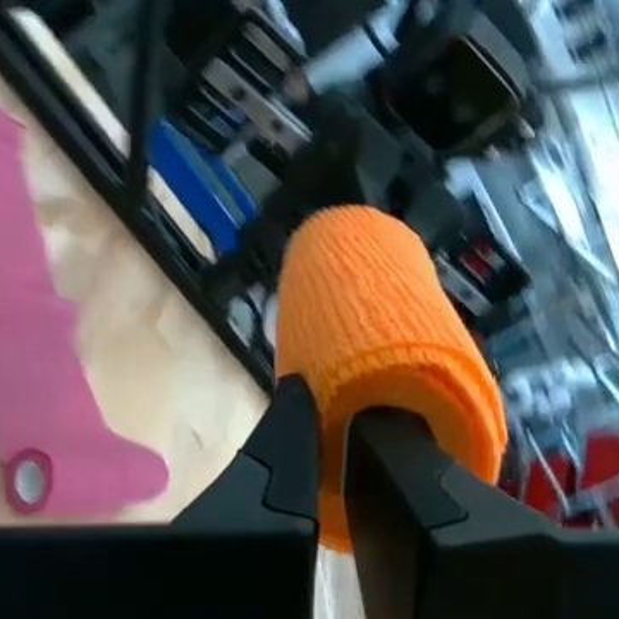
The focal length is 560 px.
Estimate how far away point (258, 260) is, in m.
0.619
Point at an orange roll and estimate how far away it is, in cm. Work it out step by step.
Position in the image: (373, 341)
Opposite edges: (311, 387), (474, 344)
Span in the image = √((474 − 311)² + (387 − 344)²) = 169 px
Real span ≈ 2.9 cm
Distance from the camera = focal length × real span ÷ span in the image = 560 × 2.9 ÷ 169 = 9.6 cm
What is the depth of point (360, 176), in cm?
21.7
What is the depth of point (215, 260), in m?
0.632
